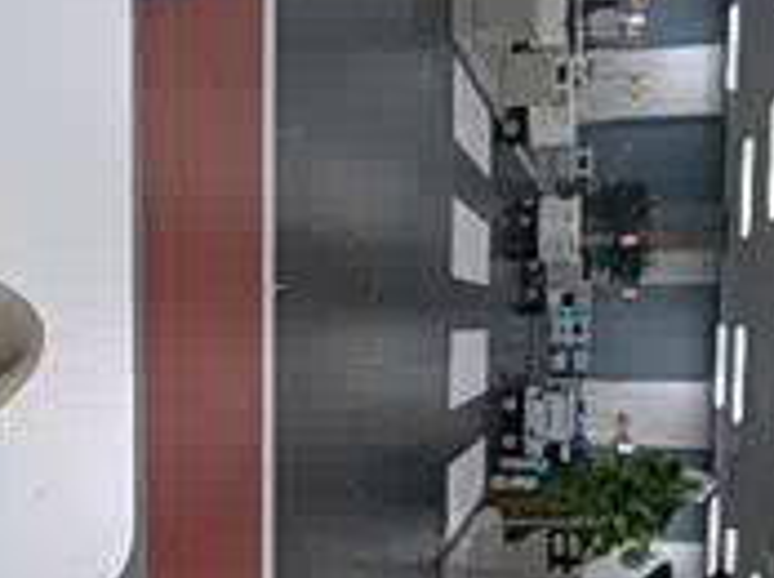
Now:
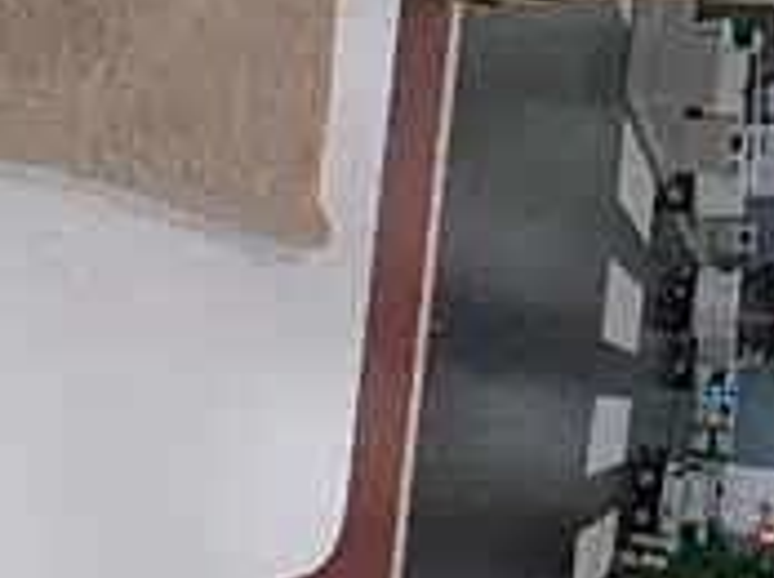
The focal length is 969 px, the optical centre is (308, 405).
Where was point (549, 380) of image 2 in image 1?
[404, 320]
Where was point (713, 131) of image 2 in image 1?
[541, 63]
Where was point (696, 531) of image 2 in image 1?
[560, 449]
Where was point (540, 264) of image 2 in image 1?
[382, 211]
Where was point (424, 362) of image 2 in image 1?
[273, 321]
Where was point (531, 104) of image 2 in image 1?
[357, 55]
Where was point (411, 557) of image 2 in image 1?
[282, 513]
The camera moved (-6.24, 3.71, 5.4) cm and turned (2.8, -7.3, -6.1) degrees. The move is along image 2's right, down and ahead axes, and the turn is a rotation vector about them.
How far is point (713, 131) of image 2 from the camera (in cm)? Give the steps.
Match in image 1: (541, 63)
Lens distortion: small
Without the rotation = (541, 63) rotated by (-2.8, 7.3, 6.1) degrees = (706, 136)
Parallax in x = 706 − 713 = -7 px, too small to triangulate
Estimated depth ≈ 810.4 cm
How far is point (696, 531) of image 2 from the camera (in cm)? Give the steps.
Match in image 1: (560, 449)
Lens distortion: small
Without the rotation = (560, 449) rotated by (-2.8, 7.3, 6.1) degrees = (689, 534)
Parallax in x = 689 − 696 = -7 px, too small to triangulate
Estimated depth ≈ 913.4 cm
